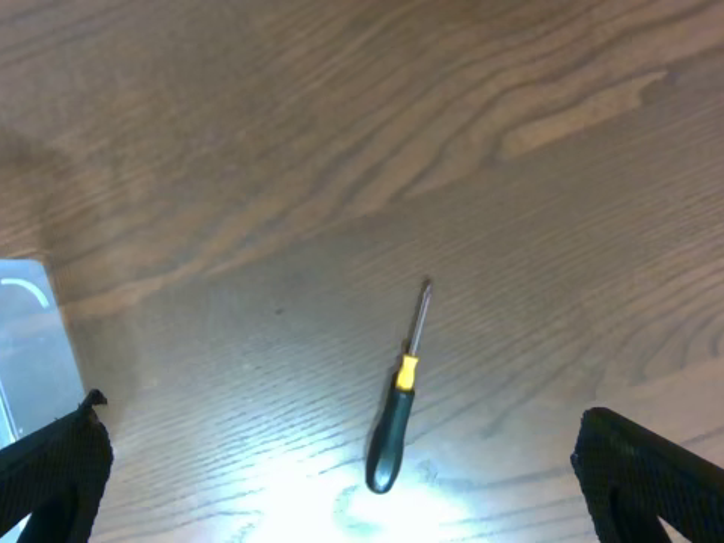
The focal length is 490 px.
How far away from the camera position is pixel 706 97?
0.332 meters

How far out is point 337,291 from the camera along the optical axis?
34.5cm

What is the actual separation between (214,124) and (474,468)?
0.305 m

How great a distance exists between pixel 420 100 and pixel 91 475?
30.3cm

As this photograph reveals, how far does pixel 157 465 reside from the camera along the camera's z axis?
0.357 meters

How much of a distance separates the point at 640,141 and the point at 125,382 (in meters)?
0.398

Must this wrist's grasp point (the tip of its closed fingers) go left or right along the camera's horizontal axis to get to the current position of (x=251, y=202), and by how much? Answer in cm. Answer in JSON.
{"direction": "left", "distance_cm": 7.3}

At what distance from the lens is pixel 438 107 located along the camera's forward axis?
0.334 metres

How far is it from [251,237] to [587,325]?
241 mm

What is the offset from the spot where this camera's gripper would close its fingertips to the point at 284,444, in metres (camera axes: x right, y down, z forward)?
(-0.052, 0.091, 0.260)

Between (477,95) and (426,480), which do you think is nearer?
(477,95)

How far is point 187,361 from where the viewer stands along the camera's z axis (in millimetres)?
350

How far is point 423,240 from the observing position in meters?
0.341

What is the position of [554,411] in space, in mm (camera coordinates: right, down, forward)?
(135, 98, 350)

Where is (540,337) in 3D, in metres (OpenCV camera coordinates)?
(0.124, 0.045, 0.346)

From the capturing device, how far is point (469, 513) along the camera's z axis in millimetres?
357

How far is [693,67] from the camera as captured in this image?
1.084ft

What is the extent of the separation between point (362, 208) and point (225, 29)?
0.511 ft

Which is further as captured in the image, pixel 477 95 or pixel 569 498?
pixel 569 498

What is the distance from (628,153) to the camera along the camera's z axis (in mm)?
335

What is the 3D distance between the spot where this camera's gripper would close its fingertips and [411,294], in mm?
253

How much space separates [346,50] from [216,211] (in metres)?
0.142

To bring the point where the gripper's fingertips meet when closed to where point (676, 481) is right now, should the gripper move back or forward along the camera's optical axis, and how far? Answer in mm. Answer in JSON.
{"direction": "back", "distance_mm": 25}

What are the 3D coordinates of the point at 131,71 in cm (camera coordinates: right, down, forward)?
(-16.2, -14.0, 33.3)
